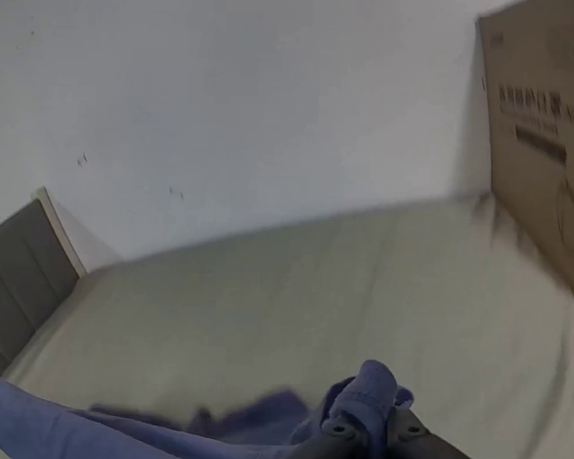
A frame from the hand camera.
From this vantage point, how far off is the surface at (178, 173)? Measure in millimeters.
998 mm
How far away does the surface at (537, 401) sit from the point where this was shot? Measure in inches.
10.2 in
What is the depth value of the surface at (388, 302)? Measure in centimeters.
51.5 cm
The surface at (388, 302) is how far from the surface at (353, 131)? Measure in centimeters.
50.9 cm
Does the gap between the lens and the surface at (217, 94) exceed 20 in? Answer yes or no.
yes
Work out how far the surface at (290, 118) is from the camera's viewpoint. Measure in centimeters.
86.8 cm
